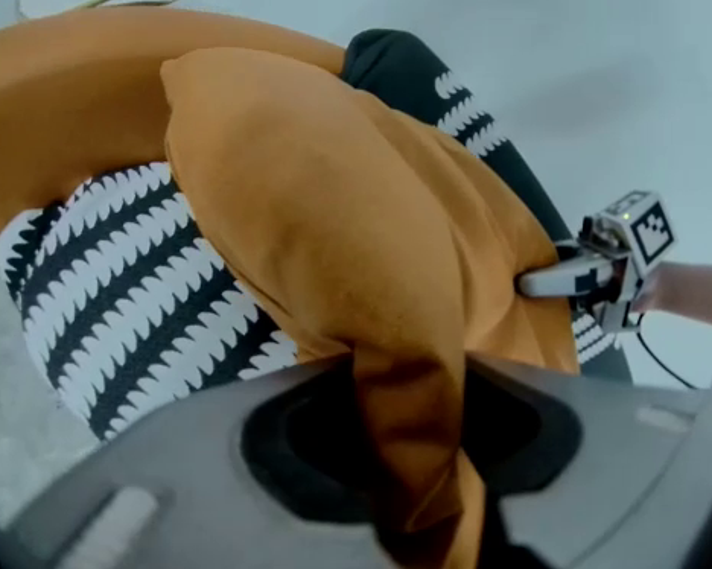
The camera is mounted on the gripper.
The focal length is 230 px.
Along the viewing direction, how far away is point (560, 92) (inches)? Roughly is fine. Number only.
9
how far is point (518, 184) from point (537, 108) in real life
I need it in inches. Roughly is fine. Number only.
7
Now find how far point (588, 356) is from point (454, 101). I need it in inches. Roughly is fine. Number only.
29
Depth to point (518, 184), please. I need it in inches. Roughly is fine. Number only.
14
